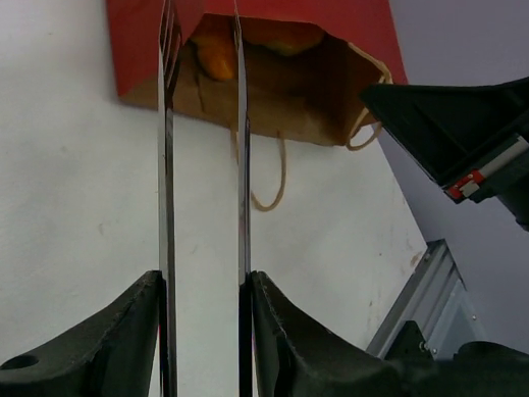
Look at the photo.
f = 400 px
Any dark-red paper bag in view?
yes
